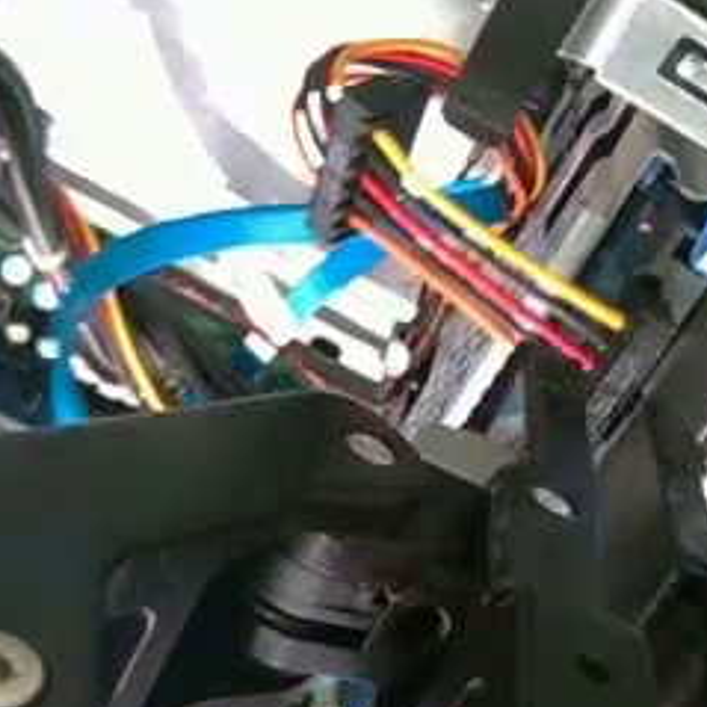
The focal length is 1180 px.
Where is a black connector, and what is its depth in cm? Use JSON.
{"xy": [386, 105], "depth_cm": 16.1}
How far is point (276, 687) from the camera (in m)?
0.106
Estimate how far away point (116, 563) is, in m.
0.082
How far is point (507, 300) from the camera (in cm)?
16.7
